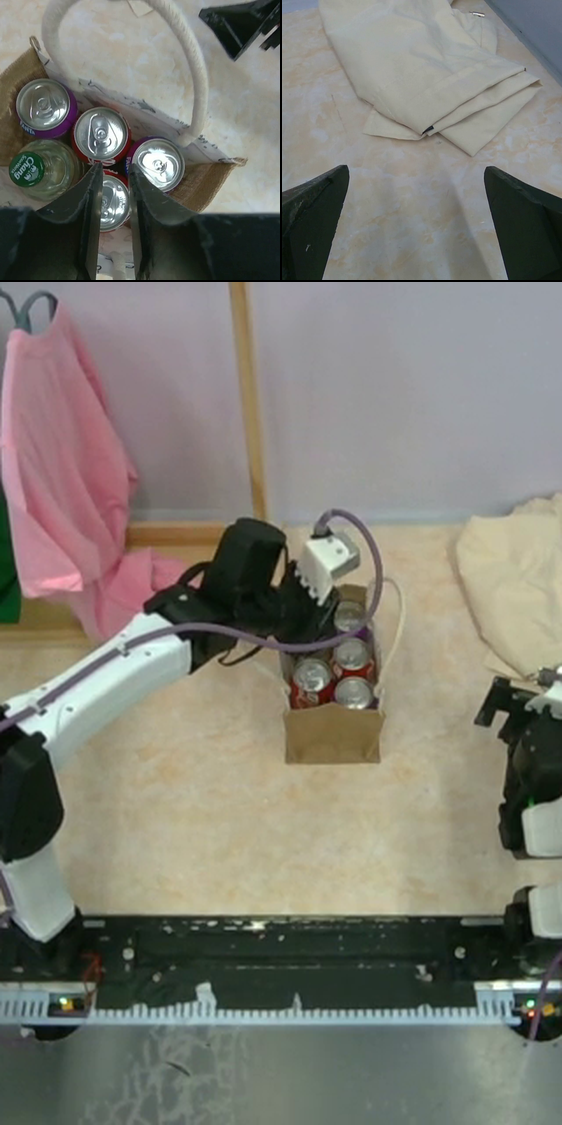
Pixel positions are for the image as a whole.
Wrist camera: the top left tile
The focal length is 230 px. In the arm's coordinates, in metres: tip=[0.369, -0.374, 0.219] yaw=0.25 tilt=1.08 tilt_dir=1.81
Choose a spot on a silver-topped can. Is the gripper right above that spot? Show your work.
Silver-topped can: pixel (114, 202)
Spot straight below the gripper: (116, 176)
Offset right in the picture ≈ -0.001 m
Offset up in the picture ≈ -0.025 m
Picture right, in the arm's axes = (cos(yaw), sin(yaw)) = (cos(0.25), sin(0.25)) = (0.969, 0.247)
Picture up, in the arm's axes = (-sin(yaw), cos(yaw)) = (-0.247, 0.969)
Move = offset right × picture right + offset up × picture up = -0.001 × (0.969, 0.247) + (-0.025) × (-0.247, 0.969) = (0.005, -0.024) m
Target = tip + move = (0.369, -0.374) + (0.005, -0.024) = (0.374, -0.398) m
Length of the move = √(0.005² + (-0.024)²) = 0.025 m
Lined up (within 0.02 m)? 0.025 ≥ 0.02, so no
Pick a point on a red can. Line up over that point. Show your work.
Red can: pixel (101, 133)
Spot straight below the gripper: (116, 176)
Offset right in the picture ≈ -0.015 m
Offset up in the picture ≈ 0.042 m
Picture right, in the arm's axes = (cos(yaw), sin(yaw)) = (cos(0.25), sin(0.25)) = (0.969, 0.247)
Picture up, in the arm's axes = (-sin(yaw), cos(yaw)) = (-0.247, 0.969)
Move = offset right × picture right + offset up × picture up = -0.015 × (0.969, 0.247) + 0.042 × (-0.247, 0.969) = (-0.025, 0.037) m
Target = tip + move = (0.369, -0.374) + (-0.025, 0.037) = (0.344, -0.337) m
Length of the move = √((-0.025)² + 0.037²) = 0.045 m
Lined up to begin with (within 0.02 m)? 0.045 ≥ 0.02, so no
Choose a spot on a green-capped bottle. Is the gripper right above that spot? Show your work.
Green-capped bottle: pixel (28, 169)
Spot straight below the gripper: (116, 176)
Offset right in the picture ≈ -0.065 m
Offset up in the picture ≈ 0.001 m
Picture right, in the arm's axes = (cos(yaw), sin(yaw)) = (cos(0.25), sin(0.25)) = (0.969, 0.247)
Picture up, in the arm's axes = (-sin(yaw), cos(yaw)) = (-0.247, 0.969)
Move = offset right × picture right + offset up × picture up = -0.065 × (0.969, 0.247) + 0.001 × (-0.247, 0.969) = (-0.063, -0.015) m
Target = tip + move = (0.369, -0.374) + (-0.063, -0.015) = (0.306, -0.389) m
Length of the move = √((-0.063)² + (-0.015)²) = 0.065 m
Lined up (within 0.02 m)? 0.065 ≥ 0.02, so no
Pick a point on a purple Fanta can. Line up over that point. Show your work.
Purple Fanta can: pixel (45, 108)
Spot straight below the gripper: (116, 176)
Offset right in the picture ≈ -0.071 m
Offset up in the picture ≈ 0.066 m
Picture right, in the arm's axes = (cos(yaw), sin(yaw)) = (cos(0.25), sin(0.25)) = (0.969, 0.247)
Picture up, in the arm's axes = (-sin(yaw), cos(yaw)) = (-0.247, 0.969)
Move = offset right × picture right + offset up × picture up = -0.071 × (0.969, 0.247) + 0.066 × (-0.247, 0.969) = (-0.085, 0.046) m
Target = tip + move = (0.369, -0.374) + (-0.085, 0.046) = (0.284, -0.328) m
Length of the move = √((-0.085)² + 0.046²) = 0.097 m
Lined up to begin with (within 0.02 m)? 0.097 ≥ 0.02, so no
